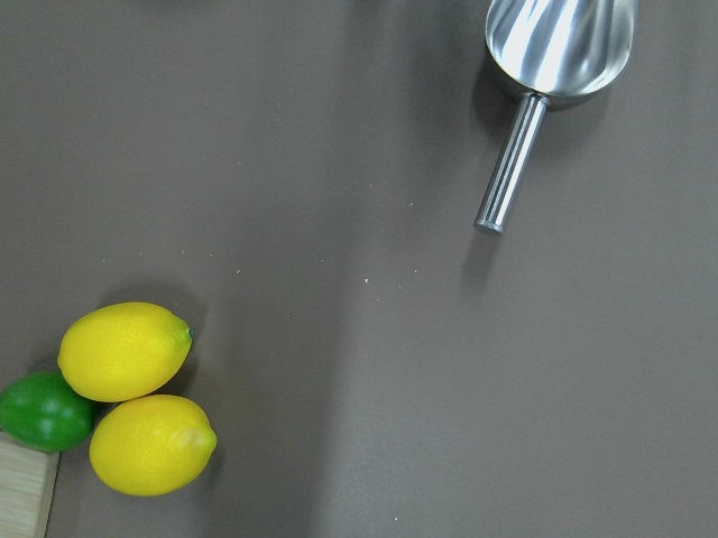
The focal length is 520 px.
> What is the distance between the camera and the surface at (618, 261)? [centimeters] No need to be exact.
It's about 37 cm away.
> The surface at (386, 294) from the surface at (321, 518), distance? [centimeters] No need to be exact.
About 17 cm, straight-line.
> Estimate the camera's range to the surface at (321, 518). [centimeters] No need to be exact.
Its depth is about 38 cm.
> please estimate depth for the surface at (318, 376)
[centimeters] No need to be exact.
Its depth is about 39 cm.
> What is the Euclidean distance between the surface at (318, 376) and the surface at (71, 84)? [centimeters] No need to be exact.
Straight line: 30 cm.
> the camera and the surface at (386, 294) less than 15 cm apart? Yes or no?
no
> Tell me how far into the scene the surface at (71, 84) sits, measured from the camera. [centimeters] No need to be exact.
The camera is 41 cm from the surface at (71, 84).
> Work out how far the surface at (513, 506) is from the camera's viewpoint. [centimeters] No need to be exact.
About 37 cm.
